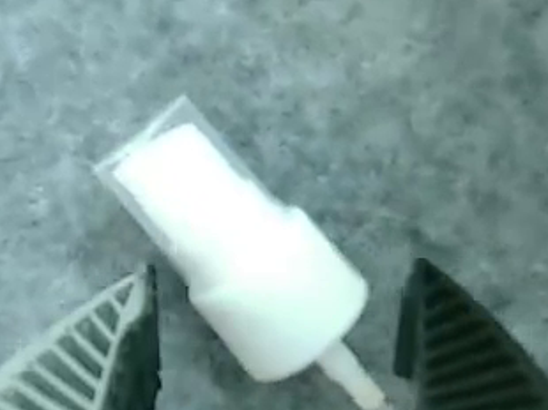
> how far is the spot at pixel 108,269 from the spot at pixel 167,265 in real life
Give it in cm. Return JSON.
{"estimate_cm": 1.0}
> Camera-to-spot at pixel 262,170 range? Give it in cm. Return JSON.
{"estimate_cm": 13.5}
> What distance is the spot at pixel 108,269 from the camera at? Give it in cm. Return JSON.
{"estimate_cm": 13.5}
> If you measured straight from the spot at pixel 57,366 to the spot at pixel 41,258 with a ruler, what would you get? Give it in cm. Return JSON.
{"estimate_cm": 3.3}
> The spot at pixel 167,265 is less than 8 cm from camera, true? Return JSON.
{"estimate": false}
> Depth of the spot at pixel 41,258 from the viewer? Give it in cm. Return JSON.
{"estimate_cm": 13.3}
> What's the depth of the spot at pixel 105,357 in this frame? Give it in cm. Return JSON.
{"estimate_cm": 10.8}
> Estimate how far from the lens the spot at pixel 303,396 is. Give it in cm. Return JSON.
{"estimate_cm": 14.3}
